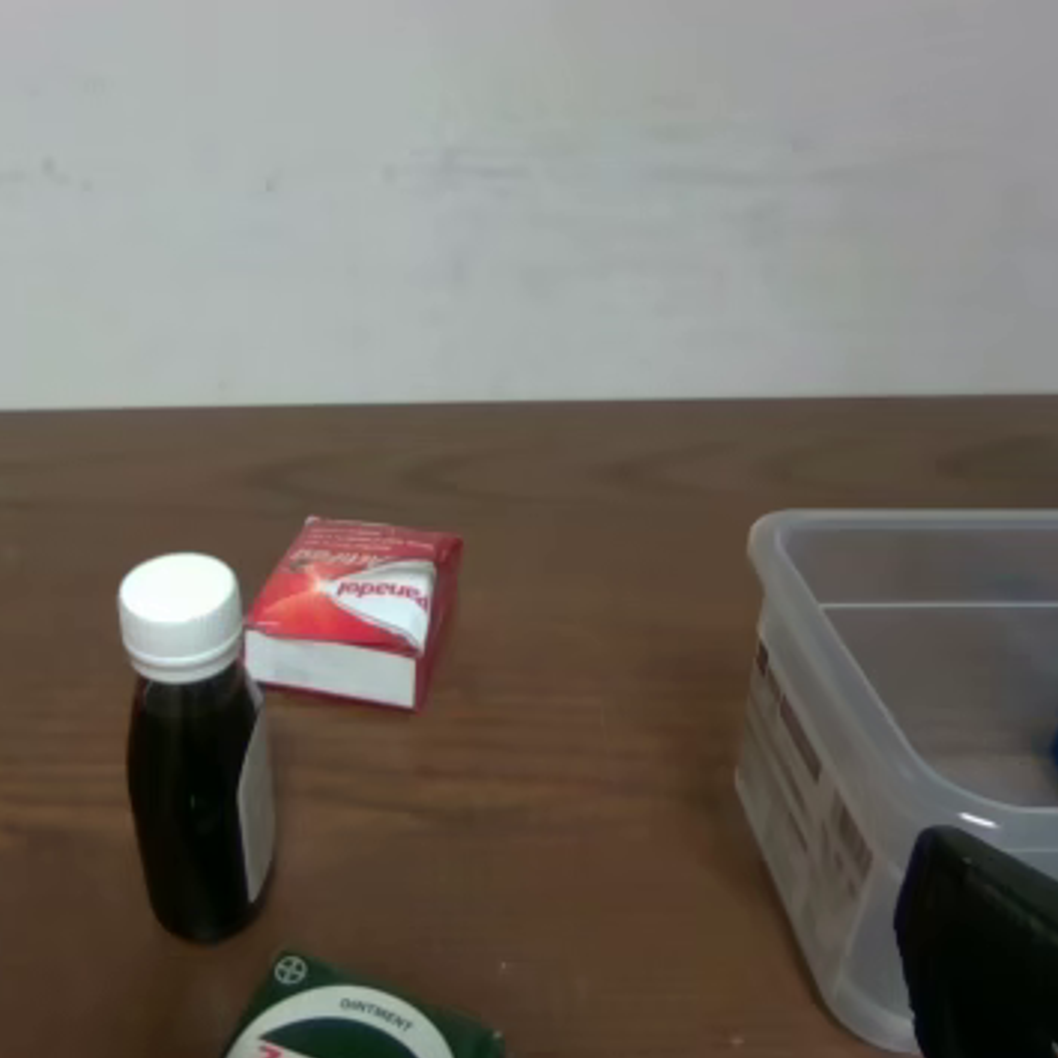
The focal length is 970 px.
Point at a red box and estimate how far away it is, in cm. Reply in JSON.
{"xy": [354, 608], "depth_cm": 36.8}
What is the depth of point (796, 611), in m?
0.260
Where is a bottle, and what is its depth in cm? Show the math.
Pixel: (201, 742)
Endpoints: (128, 753), (268, 740)
Apparent size = √((268 − 128)² + (753 − 740)²) = 141 px
Actual size ≈ 3.9 cm
Distance = focal length × actual size ÷ apparent size = 970 × 3.9 ÷ 141 = 26.8 cm
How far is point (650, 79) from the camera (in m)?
0.531
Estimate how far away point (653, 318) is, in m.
0.601
